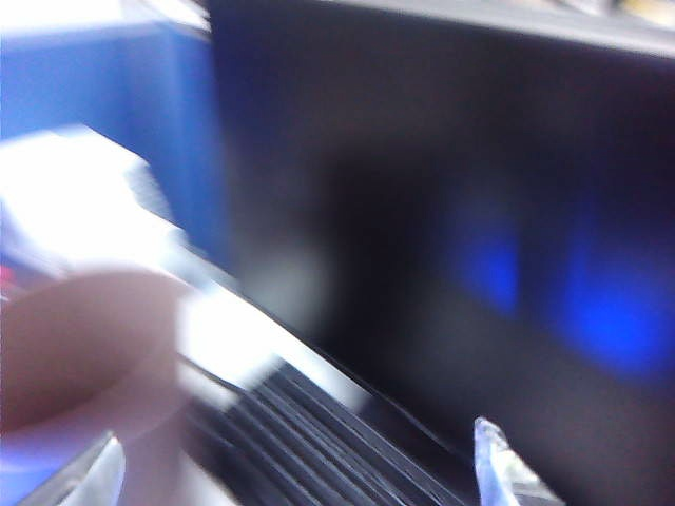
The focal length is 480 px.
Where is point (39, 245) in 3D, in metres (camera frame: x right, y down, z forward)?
(-0.377, -0.008, 0.597)

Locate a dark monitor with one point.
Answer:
(454,211)

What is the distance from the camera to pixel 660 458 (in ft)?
0.984

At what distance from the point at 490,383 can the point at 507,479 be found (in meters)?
0.297

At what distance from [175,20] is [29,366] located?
48.0 centimetres

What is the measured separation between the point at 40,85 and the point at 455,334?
69.3cm

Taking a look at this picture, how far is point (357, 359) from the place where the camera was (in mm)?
477

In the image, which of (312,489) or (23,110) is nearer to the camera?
(312,489)

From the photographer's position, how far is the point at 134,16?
0.720 metres

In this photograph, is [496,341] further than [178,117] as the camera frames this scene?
No

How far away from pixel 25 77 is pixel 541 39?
718 mm

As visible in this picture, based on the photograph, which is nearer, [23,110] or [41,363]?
[41,363]

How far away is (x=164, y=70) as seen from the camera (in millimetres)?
742

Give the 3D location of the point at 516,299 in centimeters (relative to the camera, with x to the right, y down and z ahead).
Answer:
(11.4, 3.2, 31.6)

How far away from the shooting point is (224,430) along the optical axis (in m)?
0.545

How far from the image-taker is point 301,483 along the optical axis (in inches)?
19.85

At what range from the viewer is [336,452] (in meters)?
0.529

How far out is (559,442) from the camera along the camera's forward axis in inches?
13.77
